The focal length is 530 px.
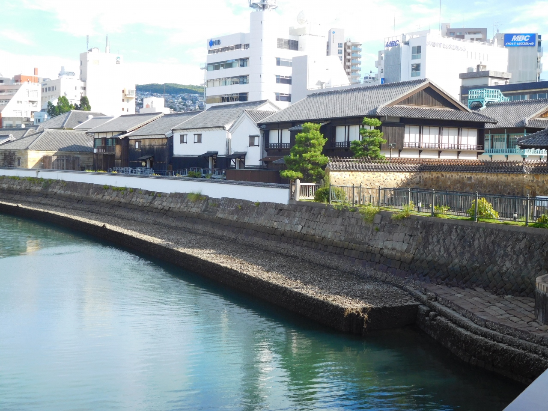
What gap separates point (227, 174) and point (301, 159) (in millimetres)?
9253

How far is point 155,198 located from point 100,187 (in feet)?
27.3

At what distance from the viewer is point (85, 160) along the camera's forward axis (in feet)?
203

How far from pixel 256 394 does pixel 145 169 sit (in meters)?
44.2

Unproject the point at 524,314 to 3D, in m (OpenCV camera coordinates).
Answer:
(5.94, 2.58, 12.48)

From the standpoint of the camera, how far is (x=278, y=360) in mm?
12953

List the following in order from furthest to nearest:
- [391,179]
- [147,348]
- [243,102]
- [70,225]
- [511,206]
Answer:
1. [243,102]
2. [70,225]
3. [391,179]
4. [511,206]
5. [147,348]

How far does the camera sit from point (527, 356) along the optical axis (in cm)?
1067

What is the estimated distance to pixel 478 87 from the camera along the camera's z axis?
62094mm

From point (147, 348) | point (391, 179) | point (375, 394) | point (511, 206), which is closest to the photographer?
point (375, 394)

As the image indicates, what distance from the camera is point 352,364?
12633 mm

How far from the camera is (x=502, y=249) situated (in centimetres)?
1500

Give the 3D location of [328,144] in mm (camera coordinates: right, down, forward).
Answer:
(3446, -3909, 33531)

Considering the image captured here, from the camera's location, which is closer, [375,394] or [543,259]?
[375,394]

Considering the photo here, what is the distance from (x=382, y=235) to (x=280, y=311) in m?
5.12

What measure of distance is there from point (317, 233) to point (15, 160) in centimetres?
4863

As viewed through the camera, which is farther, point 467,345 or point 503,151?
point 503,151

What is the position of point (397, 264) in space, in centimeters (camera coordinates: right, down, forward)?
(423, 201, 1798)

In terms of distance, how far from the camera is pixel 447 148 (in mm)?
33812

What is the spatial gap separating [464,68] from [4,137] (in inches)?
2345

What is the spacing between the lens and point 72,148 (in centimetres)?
6041

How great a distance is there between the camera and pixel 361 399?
10875 mm

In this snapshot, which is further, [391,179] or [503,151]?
[503,151]
